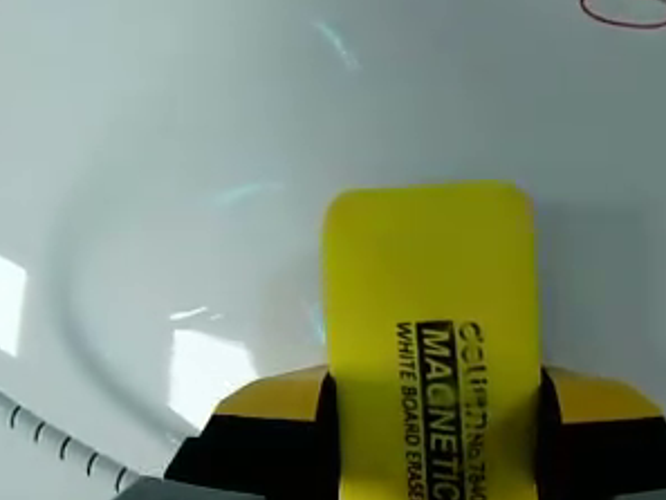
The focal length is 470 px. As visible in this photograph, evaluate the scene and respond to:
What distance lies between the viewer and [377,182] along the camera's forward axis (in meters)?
0.138

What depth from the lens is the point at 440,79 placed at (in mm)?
138

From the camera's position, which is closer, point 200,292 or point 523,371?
point 523,371

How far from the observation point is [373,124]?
141 millimetres

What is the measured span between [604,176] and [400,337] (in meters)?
0.079

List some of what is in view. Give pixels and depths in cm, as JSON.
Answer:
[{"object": "eraser", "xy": [431, 341], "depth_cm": 9.6}, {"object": "board", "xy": [272, 28], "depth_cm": 15.6}]

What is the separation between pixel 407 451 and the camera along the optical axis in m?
0.094

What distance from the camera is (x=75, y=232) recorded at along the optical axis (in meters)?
0.165

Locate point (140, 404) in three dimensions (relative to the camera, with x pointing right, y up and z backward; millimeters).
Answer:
(-68, -54, -147)

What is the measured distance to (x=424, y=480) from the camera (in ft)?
0.305

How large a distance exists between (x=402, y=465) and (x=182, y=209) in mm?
104

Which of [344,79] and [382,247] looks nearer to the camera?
[382,247]

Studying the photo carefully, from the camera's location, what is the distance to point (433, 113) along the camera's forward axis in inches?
5.38

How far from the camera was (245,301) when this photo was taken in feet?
0.468

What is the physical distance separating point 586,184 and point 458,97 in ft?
0.156

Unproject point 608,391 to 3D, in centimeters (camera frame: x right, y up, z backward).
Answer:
(5.4, -3.1, -8.2)

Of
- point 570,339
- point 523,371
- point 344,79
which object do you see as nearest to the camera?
point 523,371

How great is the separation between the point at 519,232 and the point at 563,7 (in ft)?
0.310
